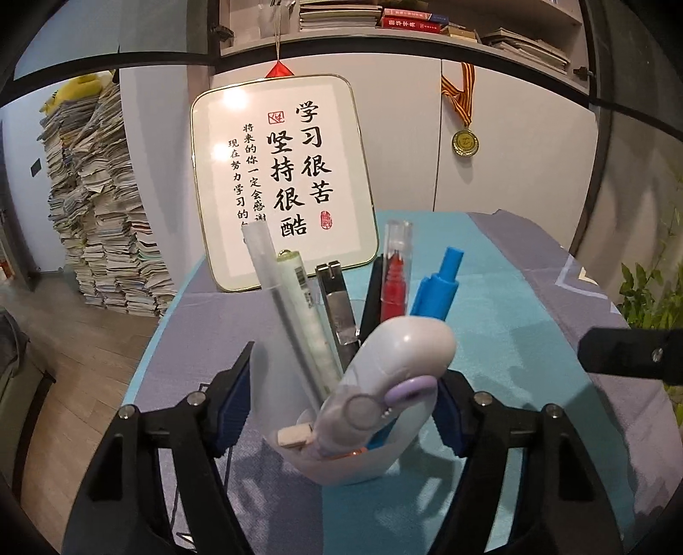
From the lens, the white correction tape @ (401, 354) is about 6.2 centimetres away.
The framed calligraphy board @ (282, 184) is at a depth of 26.1 centimetres.
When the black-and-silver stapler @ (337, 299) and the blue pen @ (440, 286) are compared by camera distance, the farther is the black-and-silver stapler.
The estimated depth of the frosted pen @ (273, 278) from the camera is 10.1 centimetres.
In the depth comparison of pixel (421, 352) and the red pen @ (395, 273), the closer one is pixel (421, 352).
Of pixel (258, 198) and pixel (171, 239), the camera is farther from pixel (171, 239).
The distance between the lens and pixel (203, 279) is 29.0 centimetres.
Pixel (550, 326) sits 20.9 centimetres from the camera.
